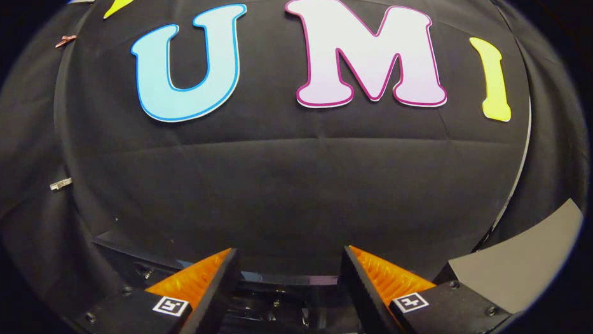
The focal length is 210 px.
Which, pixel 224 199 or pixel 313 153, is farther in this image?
pixel 224 199

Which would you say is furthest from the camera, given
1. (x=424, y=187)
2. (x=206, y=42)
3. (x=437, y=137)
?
(x=424, y=187)

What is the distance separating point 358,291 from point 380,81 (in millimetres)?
422

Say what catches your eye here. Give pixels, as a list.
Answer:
- washing machine [318, 329]

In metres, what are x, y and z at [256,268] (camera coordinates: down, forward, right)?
(0.363, 0.573, -0.124)

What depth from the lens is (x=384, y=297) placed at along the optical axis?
78 mm

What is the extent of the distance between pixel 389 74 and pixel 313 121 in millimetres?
205

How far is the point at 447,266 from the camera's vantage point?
0.413ft

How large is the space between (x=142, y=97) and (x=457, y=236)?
105.0 centimetres

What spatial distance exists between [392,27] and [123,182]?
0.897 meters

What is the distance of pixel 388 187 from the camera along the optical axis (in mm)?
453

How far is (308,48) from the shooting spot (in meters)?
0.361

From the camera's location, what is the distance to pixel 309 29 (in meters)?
0.344

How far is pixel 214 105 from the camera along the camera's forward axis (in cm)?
41.5

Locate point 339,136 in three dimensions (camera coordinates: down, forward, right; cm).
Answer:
(-7.3, 42.3, 9.0)

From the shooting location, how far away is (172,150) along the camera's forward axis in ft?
1.498

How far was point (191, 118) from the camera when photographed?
427mm

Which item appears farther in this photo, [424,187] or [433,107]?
[424,187]
